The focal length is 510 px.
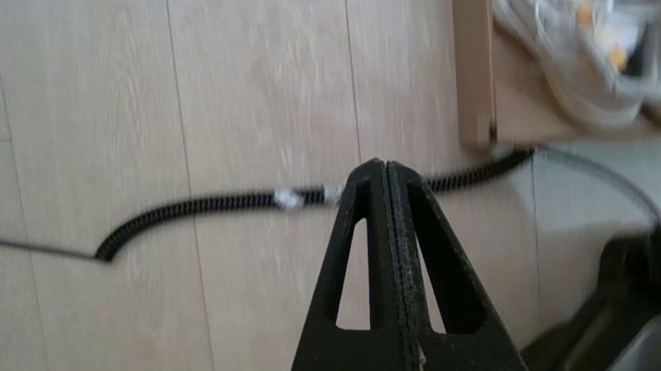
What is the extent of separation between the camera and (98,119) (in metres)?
0.621

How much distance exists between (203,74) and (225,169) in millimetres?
117

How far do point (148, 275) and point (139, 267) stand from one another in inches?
0.56

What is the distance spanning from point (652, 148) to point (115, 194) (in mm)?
664

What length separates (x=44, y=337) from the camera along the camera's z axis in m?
0.641

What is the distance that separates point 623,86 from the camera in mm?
511

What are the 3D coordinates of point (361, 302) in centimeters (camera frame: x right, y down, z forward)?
(3.7, 14.4, 62.1)

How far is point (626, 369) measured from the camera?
0.374 m

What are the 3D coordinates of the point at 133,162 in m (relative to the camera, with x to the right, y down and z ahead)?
(-0.240, -0.028, 0.625)

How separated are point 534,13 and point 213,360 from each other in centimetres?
55.6

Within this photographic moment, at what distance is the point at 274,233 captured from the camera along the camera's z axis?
63.1 centimetres

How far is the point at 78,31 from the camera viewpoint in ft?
2.014

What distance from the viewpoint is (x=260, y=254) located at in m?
0.632

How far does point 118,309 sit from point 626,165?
0.658 meters

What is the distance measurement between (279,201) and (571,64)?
0.357 meters

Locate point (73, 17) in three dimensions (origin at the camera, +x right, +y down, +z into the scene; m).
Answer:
(-0.304, -0.199, 0.613)

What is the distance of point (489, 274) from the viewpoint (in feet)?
2.071

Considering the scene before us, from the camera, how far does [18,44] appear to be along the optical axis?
0.614 m
